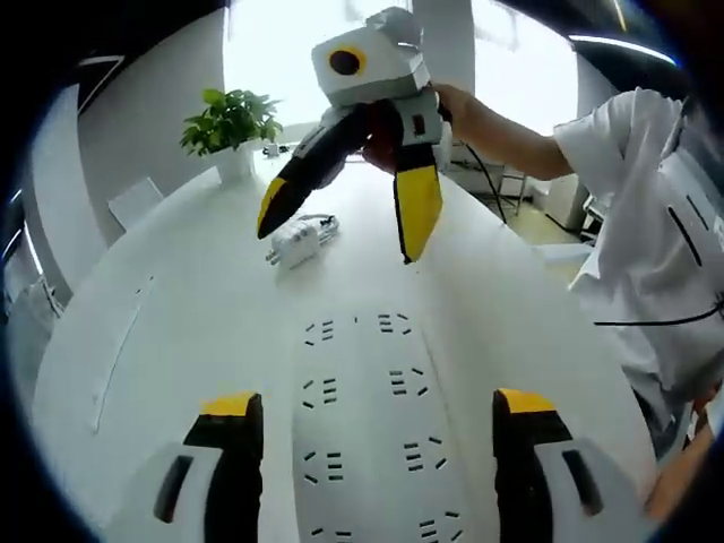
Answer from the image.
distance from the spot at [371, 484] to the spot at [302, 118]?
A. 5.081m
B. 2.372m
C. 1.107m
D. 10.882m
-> B
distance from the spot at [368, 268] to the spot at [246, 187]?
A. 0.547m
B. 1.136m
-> A
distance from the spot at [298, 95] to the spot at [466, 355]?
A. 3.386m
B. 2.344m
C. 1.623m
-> B
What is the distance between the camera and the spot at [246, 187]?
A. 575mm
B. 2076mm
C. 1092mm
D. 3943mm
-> A
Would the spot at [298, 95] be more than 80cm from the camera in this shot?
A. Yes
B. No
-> A
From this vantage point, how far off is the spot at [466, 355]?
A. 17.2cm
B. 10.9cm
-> A
